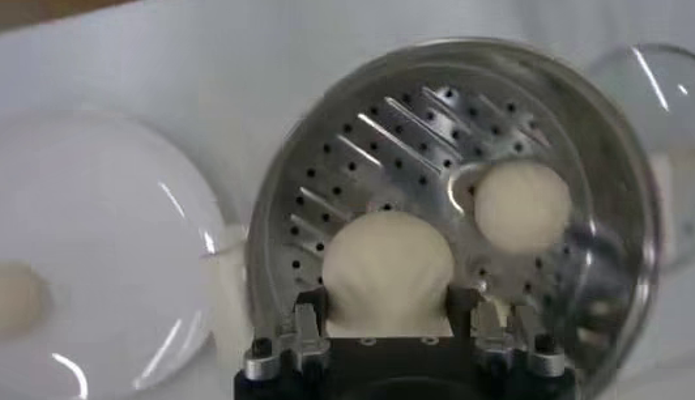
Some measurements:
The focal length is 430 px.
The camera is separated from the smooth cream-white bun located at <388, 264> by 8in.
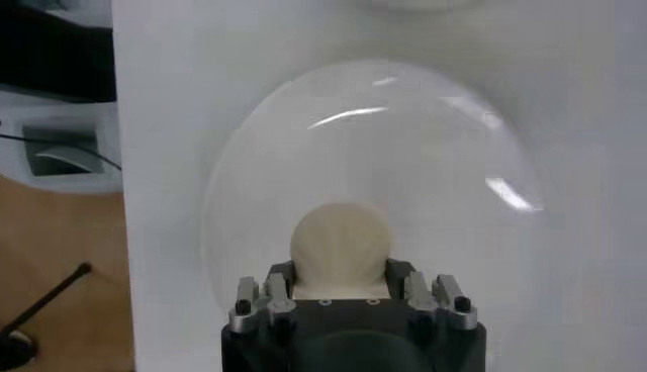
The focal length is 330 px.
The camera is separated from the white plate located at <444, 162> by 13in.
